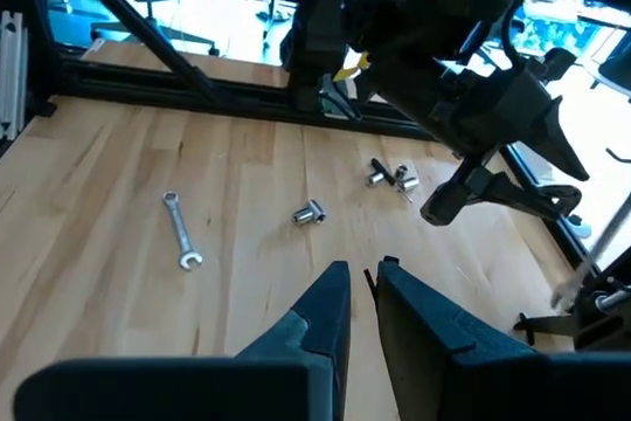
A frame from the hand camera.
how far forward must the claw go to be level with the wrench @ 188,255
a) 1 inch
b) 10 inches
c) 5 inches
d) 2 inches

b) 10 inches

Relative to where the hand is now, is the wrench @ 188,255 left or right?
a) left
b) right

a) left

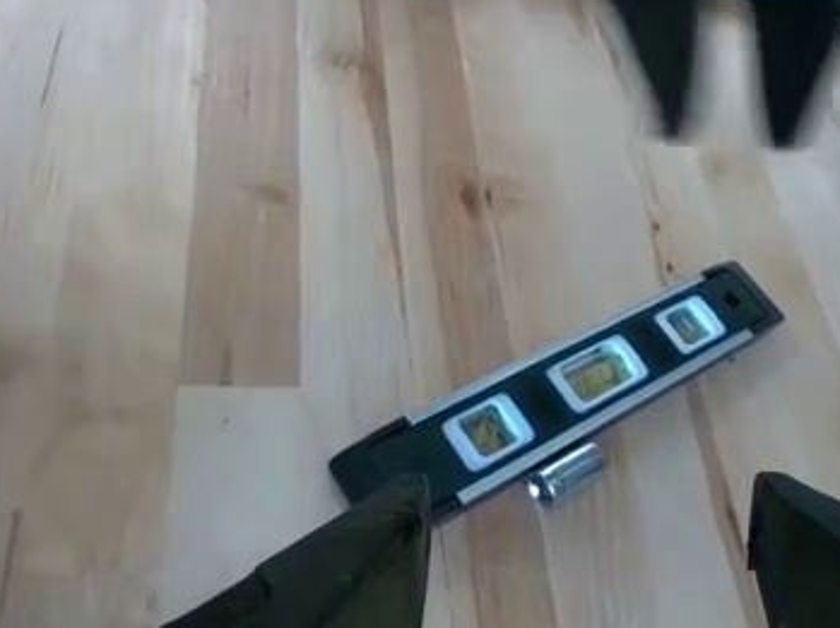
how far forward must the claw go to be level with the black-and-silver bar @ 521,417
a) 2 inches
b) 4 inches
c) 7 inches

c) 7 inches

Relative to where the hand is now, is the black-and-silver bar @ 521,417 left or right?
a) right
b) left

b) left

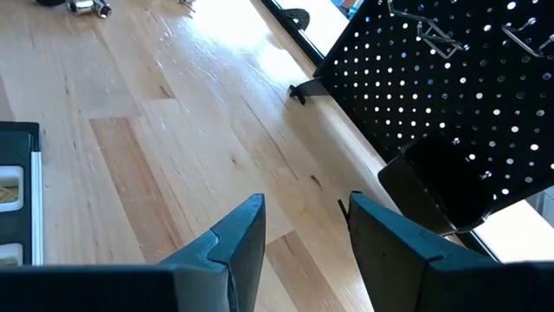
how far forward must the claw go to be level with the peg board @ 478,94
a) 13 inches
b) 21 inches
c) 9 inches
d) 6 inches

c) 9 inches

Relative to where the hand is now, is the peg board @ 478,94 left or right?
a) left
b) right

b) right

